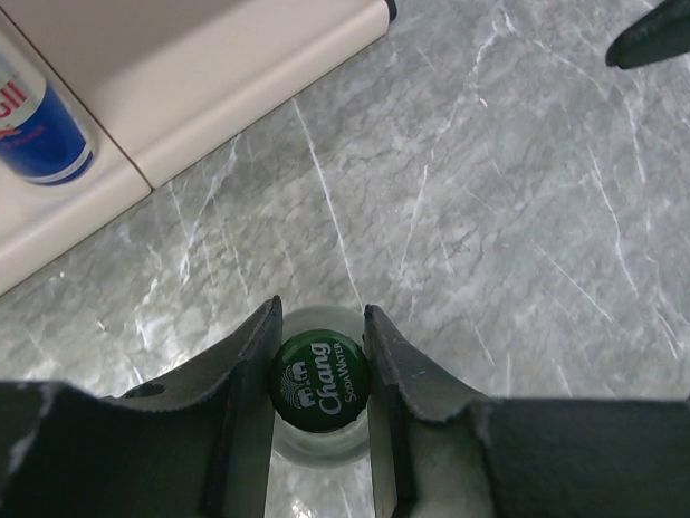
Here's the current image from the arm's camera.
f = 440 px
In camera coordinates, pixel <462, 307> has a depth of 32.1cm.
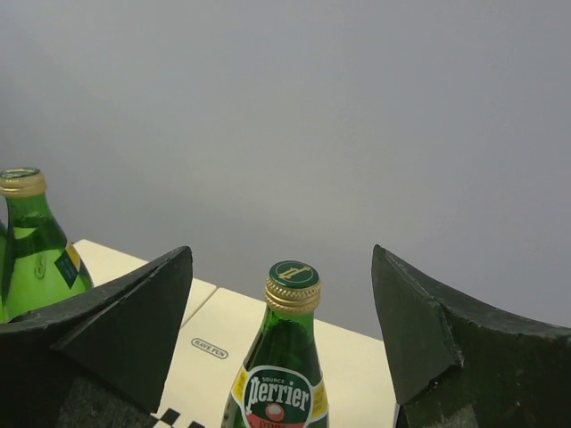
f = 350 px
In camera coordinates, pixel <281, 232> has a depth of 52.7cm.
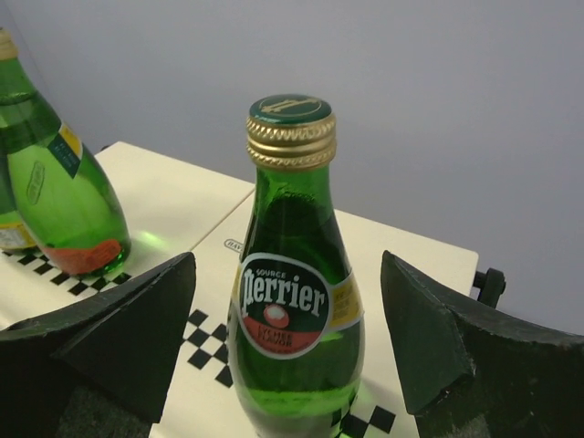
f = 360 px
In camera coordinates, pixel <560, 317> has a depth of 41.5cm.
